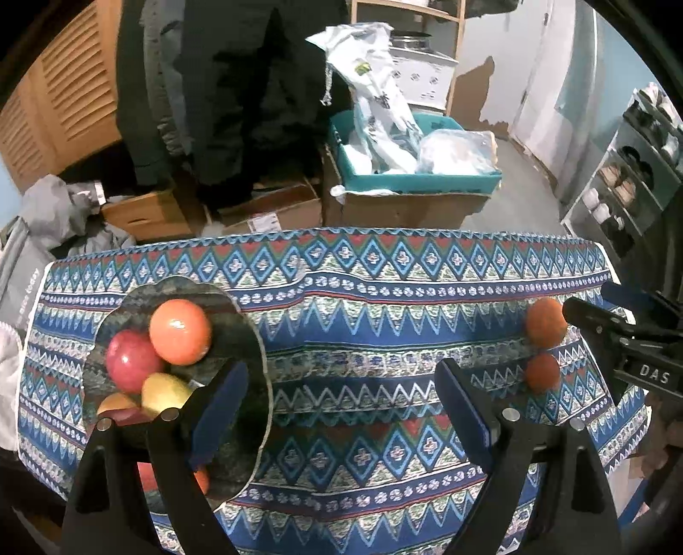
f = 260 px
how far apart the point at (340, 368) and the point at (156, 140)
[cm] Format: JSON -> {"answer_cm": 55.8}
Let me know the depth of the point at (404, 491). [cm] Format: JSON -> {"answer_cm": 17.3}
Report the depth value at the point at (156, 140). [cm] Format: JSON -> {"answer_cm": 37.9}
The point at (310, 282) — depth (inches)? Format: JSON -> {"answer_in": 10.0}
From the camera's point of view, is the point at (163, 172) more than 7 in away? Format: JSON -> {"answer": true}
